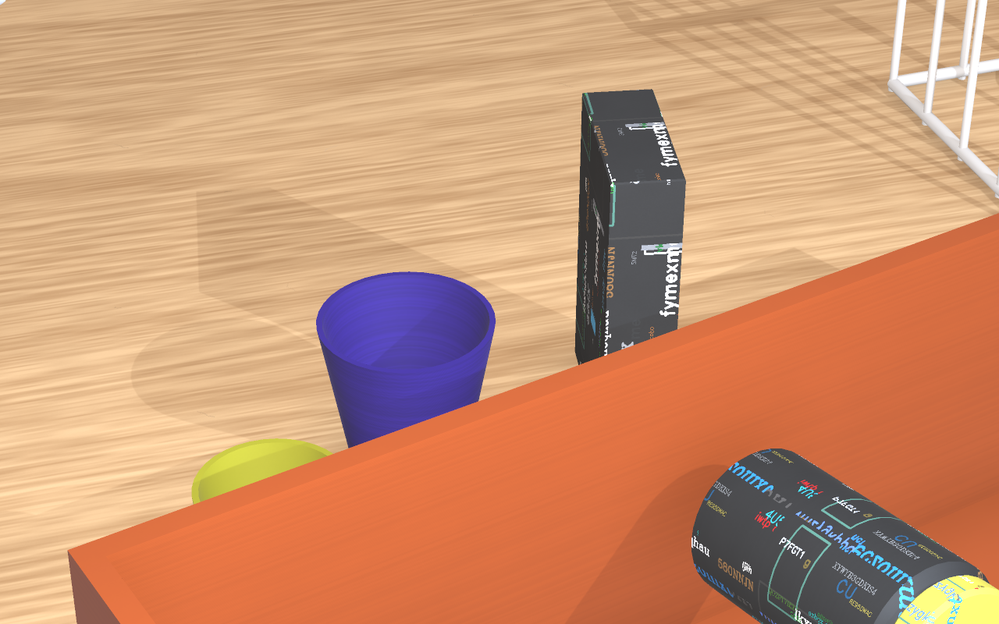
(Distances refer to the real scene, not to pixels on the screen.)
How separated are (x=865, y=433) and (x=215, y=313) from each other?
0.404m

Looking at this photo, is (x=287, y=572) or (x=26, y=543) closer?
(x=287, y=572)

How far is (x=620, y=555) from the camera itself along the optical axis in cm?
105.0

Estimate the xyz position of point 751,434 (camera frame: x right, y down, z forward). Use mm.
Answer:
(114, 55, 1058)

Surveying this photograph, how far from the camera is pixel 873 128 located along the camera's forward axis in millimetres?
1502

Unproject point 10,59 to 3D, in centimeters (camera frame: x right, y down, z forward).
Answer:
(-32.9, -17.0, 157.3)

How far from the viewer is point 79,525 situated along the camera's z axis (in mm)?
1167

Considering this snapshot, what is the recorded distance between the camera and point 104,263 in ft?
4.481

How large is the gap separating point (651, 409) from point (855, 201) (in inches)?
17.89

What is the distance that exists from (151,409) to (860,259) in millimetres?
425

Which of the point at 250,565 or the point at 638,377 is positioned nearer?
the point at 250,565

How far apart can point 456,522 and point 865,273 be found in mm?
221

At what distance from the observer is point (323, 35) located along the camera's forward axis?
63.15 inches

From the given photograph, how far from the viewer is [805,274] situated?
1360 millimetres

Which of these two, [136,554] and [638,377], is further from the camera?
[638,377]

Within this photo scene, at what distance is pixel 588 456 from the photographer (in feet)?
3.299

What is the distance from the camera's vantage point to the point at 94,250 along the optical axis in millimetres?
1377
